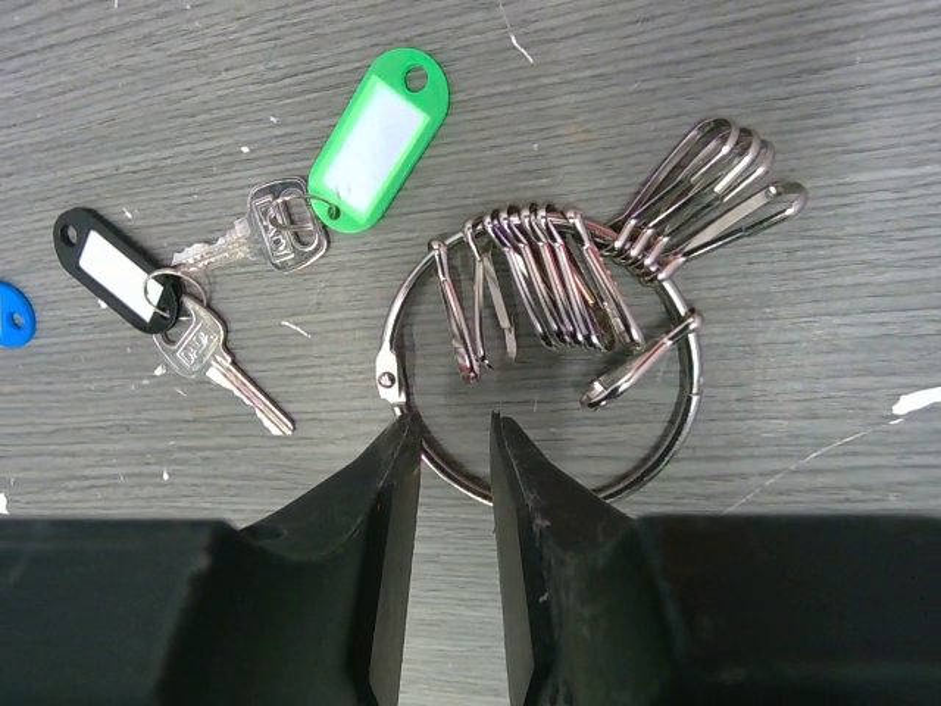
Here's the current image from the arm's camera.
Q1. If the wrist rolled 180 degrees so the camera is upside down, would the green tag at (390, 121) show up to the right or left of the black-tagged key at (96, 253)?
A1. left

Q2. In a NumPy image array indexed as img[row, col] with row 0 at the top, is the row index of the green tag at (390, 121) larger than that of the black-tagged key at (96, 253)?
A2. no

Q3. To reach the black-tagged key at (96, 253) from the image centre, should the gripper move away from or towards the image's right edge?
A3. away from

